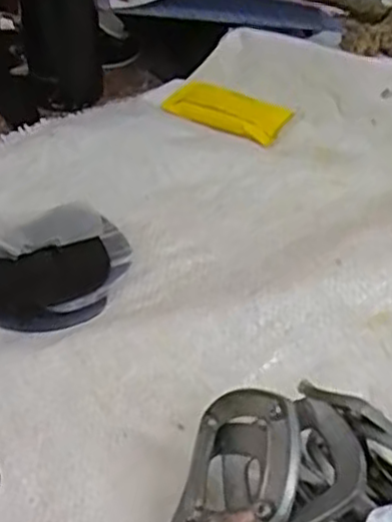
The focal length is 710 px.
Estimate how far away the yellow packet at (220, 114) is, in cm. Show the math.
Endpoints: (169, 95), (280, 131)
Actual size ~ 9.5 cm
Apparent size = sqrt((280 - 169)**2 + (131 - 95)**2) = 117 px
Distance from the camera = focal length * actual size / apparent size = 710 * 9.5 / 117 = 57.6 cm
